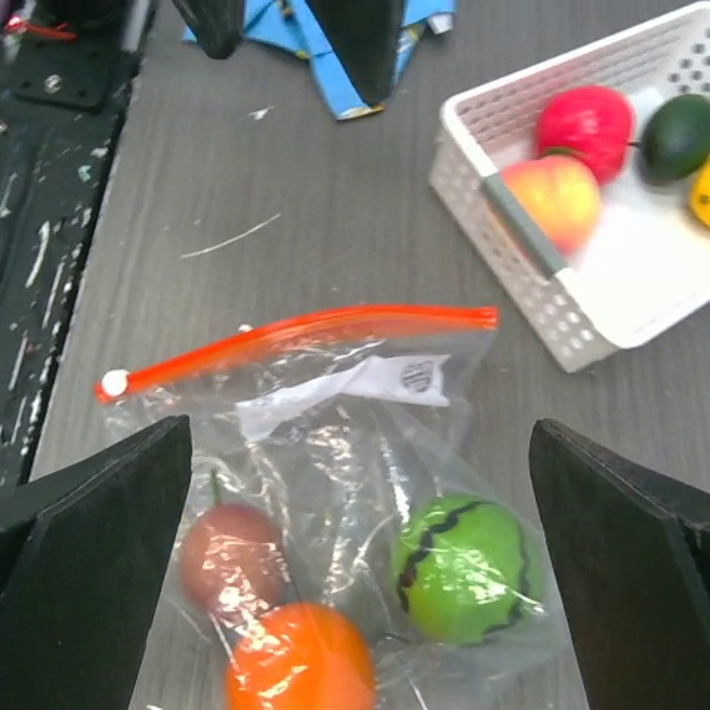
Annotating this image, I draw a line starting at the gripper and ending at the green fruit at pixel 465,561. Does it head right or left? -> right
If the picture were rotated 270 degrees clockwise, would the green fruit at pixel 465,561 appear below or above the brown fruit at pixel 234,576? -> above
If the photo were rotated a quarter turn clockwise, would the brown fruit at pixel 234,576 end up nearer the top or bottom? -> top
